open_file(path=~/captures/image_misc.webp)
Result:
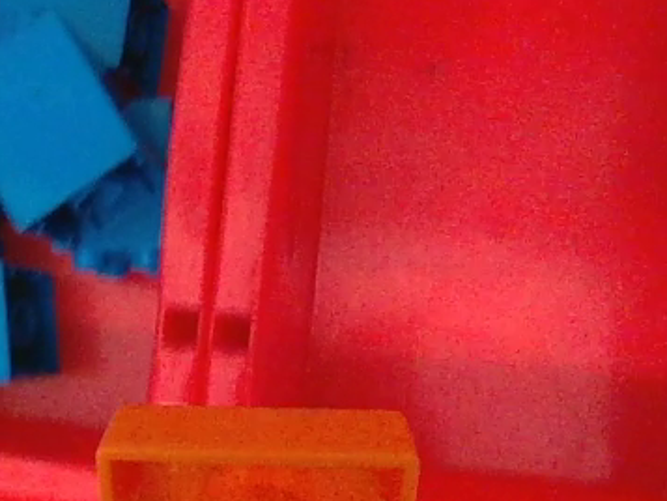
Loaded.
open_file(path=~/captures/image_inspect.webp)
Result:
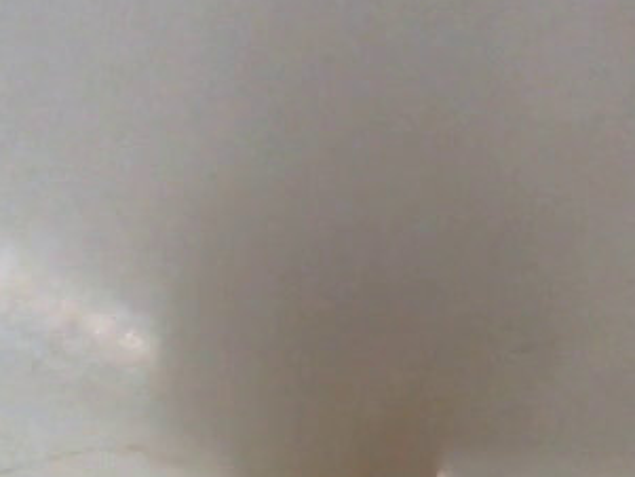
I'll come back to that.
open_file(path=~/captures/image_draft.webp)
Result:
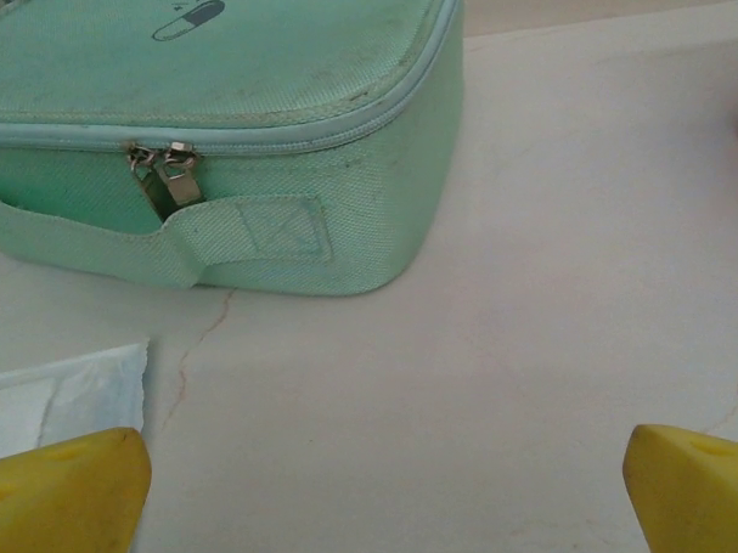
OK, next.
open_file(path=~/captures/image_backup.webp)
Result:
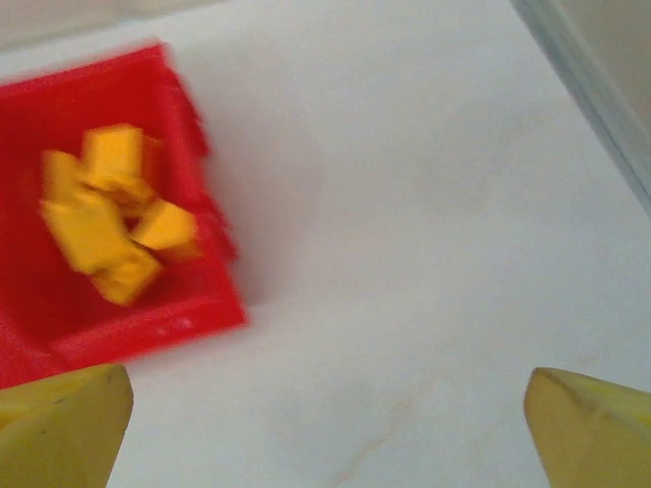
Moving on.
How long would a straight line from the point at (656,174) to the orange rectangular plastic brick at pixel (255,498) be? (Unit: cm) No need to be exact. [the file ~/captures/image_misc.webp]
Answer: 17cm.
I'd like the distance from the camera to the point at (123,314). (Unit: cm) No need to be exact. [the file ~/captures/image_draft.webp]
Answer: 23cm.
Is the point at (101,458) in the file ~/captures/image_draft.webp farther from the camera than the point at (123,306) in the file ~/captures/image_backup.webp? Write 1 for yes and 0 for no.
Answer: 0
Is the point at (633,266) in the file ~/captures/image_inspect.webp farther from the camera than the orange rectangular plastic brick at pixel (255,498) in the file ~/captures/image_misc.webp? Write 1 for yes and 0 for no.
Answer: 1
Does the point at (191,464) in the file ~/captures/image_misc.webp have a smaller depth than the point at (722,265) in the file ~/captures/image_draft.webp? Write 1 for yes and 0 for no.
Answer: 1
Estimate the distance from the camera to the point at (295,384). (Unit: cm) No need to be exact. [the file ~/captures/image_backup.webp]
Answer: 25cm.
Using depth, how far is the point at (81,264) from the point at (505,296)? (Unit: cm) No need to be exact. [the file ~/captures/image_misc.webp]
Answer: 11cm.
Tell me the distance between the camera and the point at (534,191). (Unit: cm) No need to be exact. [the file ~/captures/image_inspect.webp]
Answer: 10cm.
